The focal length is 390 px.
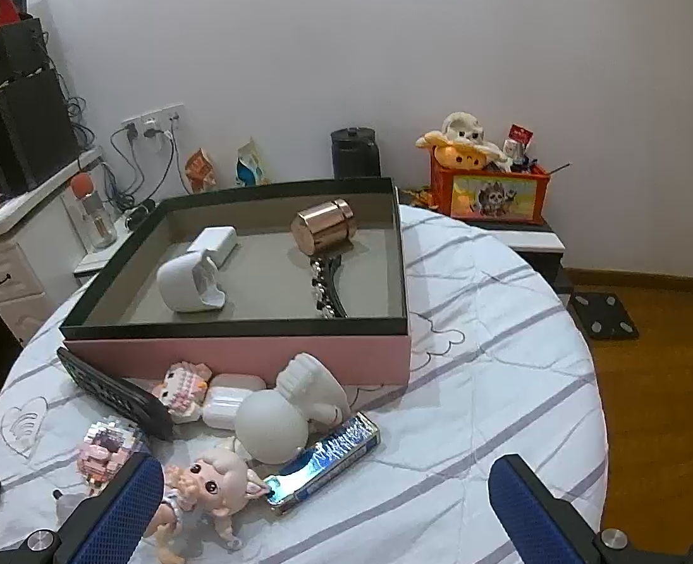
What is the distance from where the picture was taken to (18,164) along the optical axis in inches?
32.96

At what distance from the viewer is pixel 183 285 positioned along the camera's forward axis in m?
0.318

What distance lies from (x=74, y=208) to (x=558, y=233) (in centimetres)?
170.0

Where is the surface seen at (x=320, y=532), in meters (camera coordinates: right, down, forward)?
(-0.013, 0.134, 0.180)

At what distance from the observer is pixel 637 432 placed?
35.69 inches

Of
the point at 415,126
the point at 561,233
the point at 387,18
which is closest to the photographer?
the point at 387,18

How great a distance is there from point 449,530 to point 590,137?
1.398 meters

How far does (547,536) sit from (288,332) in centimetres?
19.7

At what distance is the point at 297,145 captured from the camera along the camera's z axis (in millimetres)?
1210

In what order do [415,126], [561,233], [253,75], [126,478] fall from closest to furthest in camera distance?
[126,478]
[253,75]
[415,126]
[561,233]

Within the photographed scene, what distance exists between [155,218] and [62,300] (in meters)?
0.851

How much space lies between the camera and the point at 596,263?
4.623ft

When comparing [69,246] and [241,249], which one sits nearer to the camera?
[241,249]

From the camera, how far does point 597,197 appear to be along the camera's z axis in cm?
123.6

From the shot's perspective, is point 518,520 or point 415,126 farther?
point 415,126

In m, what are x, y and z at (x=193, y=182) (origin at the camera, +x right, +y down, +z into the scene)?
(-0.480, -0.333, 1.164)

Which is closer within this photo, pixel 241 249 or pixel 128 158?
pixel 241 249

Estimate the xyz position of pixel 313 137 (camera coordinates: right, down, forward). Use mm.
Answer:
(-100, -469, 1193)

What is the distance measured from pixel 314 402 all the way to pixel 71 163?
1.322 meters

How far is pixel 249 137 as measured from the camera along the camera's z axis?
1.190 metres

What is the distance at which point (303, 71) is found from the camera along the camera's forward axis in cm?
106.7

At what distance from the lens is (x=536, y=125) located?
111.5 cm

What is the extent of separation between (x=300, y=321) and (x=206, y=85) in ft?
3.765
